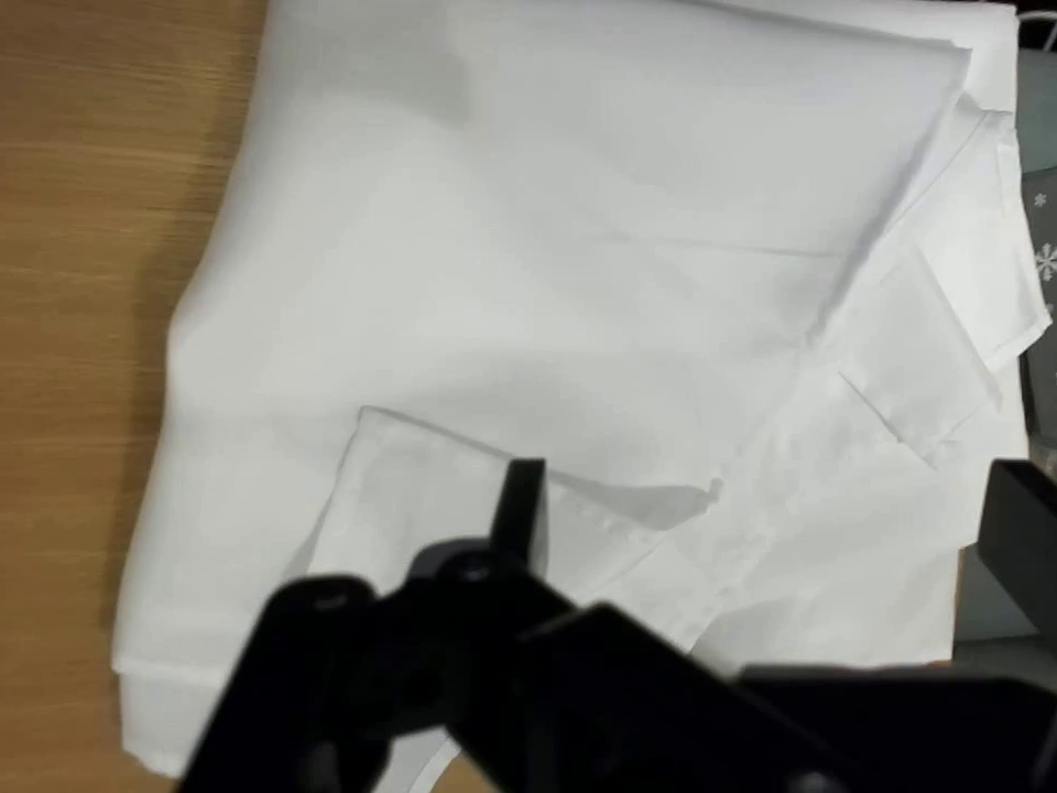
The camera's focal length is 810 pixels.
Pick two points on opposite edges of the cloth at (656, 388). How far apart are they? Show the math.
Real size ~ 43.7 cm
Edges: (166, 388), (1019, 388)
Size in the image = 1019 - 166 = 853 px
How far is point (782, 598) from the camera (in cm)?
46.2
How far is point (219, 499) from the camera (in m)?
0.345
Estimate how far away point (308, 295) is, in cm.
33.9
